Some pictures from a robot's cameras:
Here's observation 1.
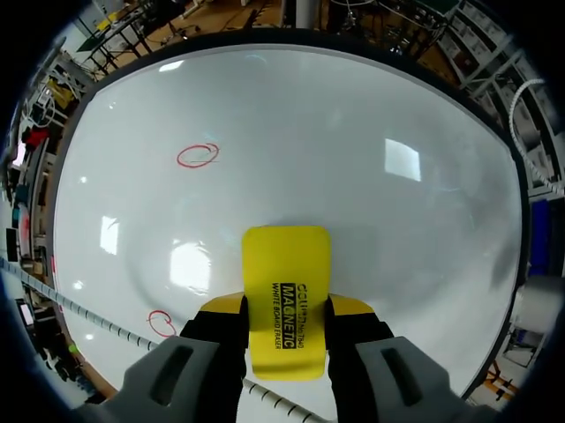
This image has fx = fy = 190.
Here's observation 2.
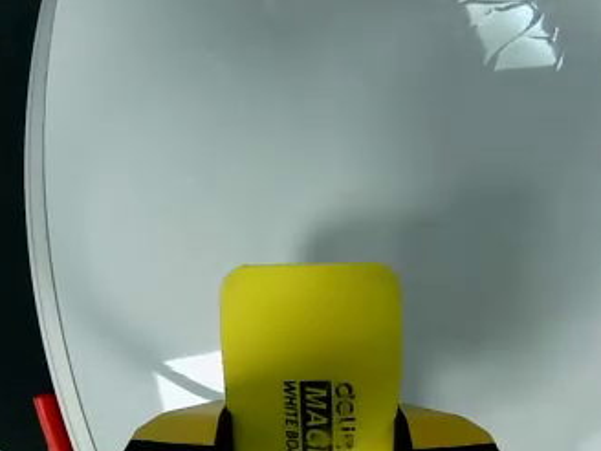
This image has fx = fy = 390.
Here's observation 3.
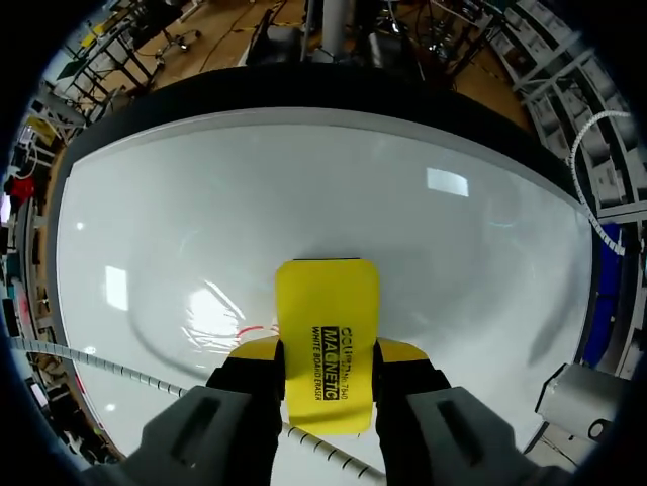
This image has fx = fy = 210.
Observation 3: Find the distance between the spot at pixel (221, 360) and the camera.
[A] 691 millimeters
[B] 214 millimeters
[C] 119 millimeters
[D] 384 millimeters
C
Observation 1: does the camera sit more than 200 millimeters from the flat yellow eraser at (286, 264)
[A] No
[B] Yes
A
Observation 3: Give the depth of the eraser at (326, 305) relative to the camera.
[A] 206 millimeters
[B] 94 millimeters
B
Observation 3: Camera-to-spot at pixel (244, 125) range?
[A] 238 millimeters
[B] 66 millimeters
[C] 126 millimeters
C
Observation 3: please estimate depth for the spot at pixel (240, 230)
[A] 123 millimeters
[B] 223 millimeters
A
